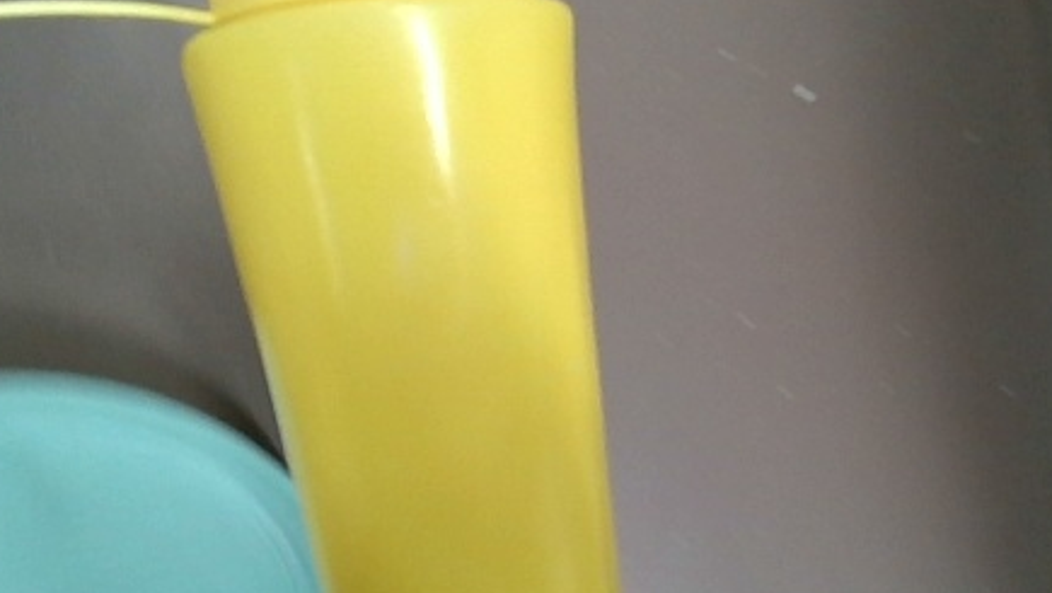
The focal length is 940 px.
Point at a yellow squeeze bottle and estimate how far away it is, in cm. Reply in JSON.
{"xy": [380, 68], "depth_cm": 8.3}
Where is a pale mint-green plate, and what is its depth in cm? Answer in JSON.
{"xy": [64, 584], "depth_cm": 27.3}
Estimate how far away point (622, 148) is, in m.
0.319
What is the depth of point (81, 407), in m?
0.252
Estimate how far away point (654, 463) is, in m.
0.356
